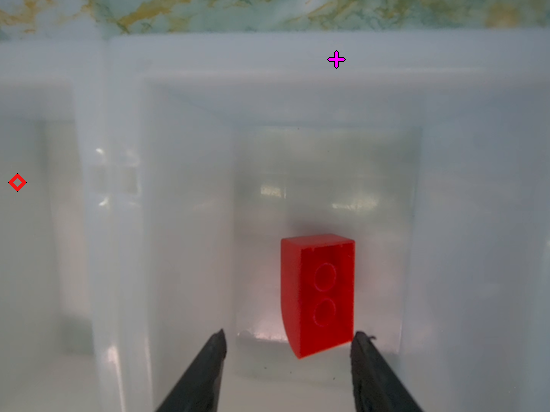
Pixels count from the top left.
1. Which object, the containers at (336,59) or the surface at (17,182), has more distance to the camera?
It would be the surface at (17,182).
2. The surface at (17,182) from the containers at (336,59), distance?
7.4in
